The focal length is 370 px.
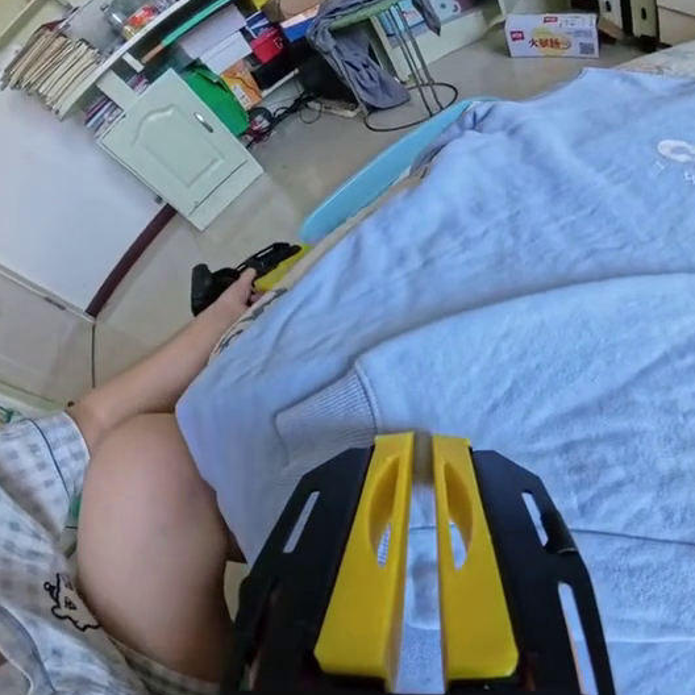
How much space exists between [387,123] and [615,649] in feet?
6.415

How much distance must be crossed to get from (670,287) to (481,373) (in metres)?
0.132

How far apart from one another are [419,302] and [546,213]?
11.9 cm

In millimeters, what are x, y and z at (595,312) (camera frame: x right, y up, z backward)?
(139, 28, -188)

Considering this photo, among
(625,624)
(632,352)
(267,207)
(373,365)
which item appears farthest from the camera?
(267,207)

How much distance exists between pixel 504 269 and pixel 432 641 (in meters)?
0.241

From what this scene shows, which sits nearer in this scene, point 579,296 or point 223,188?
point 579,296

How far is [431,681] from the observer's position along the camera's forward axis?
149 millimetres

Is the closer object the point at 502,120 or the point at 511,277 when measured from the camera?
the point at 511,277

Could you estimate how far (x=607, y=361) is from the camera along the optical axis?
175 millimetres

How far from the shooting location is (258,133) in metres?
2.264

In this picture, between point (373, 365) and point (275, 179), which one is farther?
point (275, 179)

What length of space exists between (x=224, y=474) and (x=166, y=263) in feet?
6.990

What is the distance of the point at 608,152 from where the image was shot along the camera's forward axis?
0.870 feet

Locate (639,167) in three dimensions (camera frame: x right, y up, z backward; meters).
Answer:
(0.226, 0.170, -0.243)

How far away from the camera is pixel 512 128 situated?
0.313 meters

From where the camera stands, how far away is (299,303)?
0.328m

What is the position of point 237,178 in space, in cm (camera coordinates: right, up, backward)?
(-60.5, 92.1, -197.8)

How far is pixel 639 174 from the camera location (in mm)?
240

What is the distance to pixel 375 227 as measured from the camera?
330 mm

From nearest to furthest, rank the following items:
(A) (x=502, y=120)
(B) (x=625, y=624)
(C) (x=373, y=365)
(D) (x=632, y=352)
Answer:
(B) (x=625, y=624) → (D) (x=632, y=352) → (C) (x=373, y=365) → (A) (x=502, y=120)

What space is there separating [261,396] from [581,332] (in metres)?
0.218

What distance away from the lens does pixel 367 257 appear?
0.318 meters
